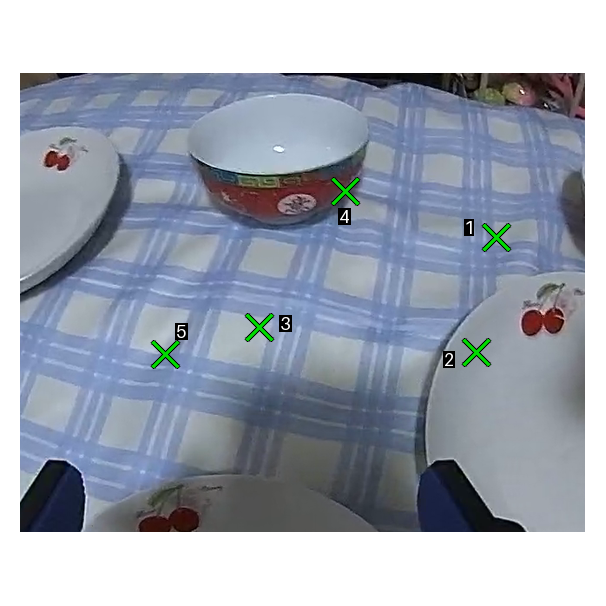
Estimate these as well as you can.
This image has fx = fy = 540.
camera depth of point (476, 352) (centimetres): 26
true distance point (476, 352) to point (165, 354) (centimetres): 17
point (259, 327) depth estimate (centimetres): 29
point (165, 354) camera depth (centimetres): 29
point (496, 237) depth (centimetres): 33
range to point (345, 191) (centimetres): 32
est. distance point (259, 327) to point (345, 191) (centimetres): 10
